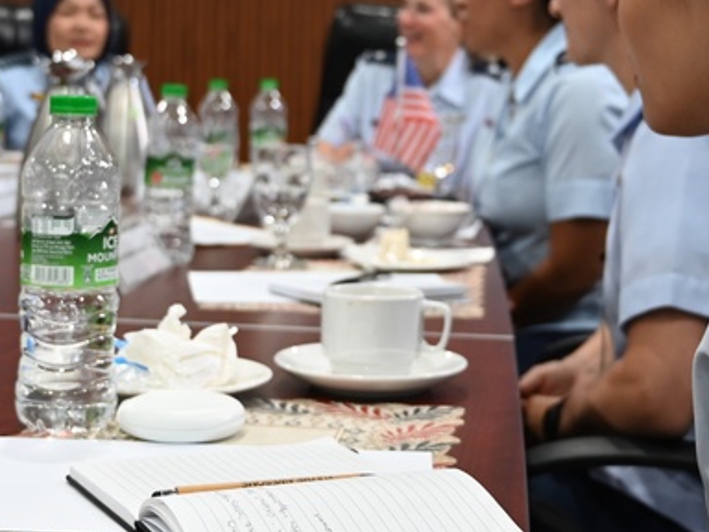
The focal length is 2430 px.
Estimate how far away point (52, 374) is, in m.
1.59
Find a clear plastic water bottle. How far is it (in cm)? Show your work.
Pixel: (69, 276)
Edges: (65, 435), (72, 95)
Size in pixels = √((72 - 65)² + (435 - 95)²) = 340 px
True size ≈ 22.6 cm
Distance = focal length × true size / size in pixels = 2430 × 22.6 / 340 = 161.5 cm
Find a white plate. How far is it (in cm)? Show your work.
Pixel: (368, 383)
Edges: (276, 362), (466, 368)
Size in pixels = √((466 - 276)² + (368 - 362)²) = 190 px
True size ≈ 13.4 cm
Distance = focal length × true size / size in pixels = 2430 × 13.4 / 190 = 171.4 cm
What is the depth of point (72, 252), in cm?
154.9
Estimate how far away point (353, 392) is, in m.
1.68
